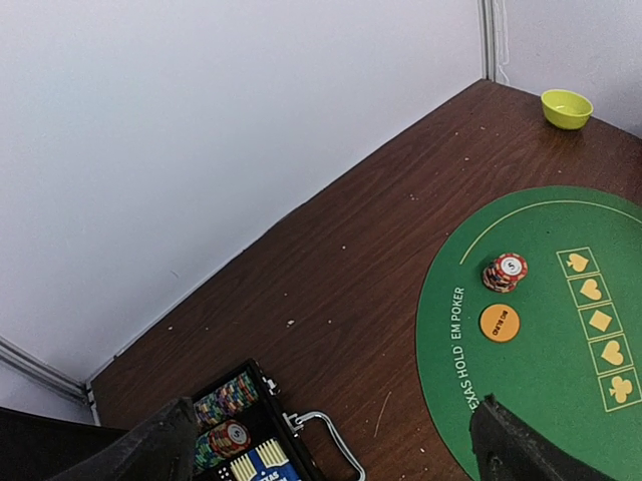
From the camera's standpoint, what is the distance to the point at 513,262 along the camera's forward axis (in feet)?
1.219

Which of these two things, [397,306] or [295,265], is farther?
[295,265]

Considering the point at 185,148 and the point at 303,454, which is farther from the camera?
the point at 185,148

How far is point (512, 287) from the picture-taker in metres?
0.381

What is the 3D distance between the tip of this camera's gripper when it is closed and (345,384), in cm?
30.1

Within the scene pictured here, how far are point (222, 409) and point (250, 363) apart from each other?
0.067 meters

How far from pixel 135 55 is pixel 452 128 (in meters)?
0.576

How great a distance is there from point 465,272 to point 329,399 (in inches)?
9.34

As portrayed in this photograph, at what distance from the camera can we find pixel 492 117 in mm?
621

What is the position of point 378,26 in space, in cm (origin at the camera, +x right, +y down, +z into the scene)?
(8.5, -39.5, 50.6)

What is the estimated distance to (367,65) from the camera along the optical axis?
539mm

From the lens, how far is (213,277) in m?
0.541

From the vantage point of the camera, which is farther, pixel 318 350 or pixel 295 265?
pixel 295 265

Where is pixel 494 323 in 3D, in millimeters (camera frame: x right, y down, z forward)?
(195, 88, 365)

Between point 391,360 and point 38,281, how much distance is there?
1.658 ft

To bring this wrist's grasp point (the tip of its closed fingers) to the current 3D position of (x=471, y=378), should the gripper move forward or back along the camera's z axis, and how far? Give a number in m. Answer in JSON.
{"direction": "forward", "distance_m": 0.241}

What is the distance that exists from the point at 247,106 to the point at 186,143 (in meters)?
0.104

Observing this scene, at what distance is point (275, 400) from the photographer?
1.168 feet

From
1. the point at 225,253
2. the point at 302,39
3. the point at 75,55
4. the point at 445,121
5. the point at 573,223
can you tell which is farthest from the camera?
the point at 445,121

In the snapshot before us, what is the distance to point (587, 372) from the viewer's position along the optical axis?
0.951 ft

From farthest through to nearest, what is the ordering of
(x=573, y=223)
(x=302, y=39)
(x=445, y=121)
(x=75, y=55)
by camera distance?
1. (x=445, y=121)
2. (x=302, y=39)
3. (x=573, y=223)
4. (x=75, y=55)

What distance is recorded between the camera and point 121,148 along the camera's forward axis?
37.1 cm

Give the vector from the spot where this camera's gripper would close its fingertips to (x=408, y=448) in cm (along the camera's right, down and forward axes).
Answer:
(8.1, 15.9, 21.5)

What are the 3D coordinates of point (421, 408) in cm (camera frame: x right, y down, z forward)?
(9.9, 17.4, 33.2)

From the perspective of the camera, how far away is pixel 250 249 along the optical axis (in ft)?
1.841

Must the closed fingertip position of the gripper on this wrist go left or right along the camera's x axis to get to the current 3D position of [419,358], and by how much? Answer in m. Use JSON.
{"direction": "right", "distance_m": 0.102}

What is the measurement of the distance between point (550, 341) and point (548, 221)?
0.190 m
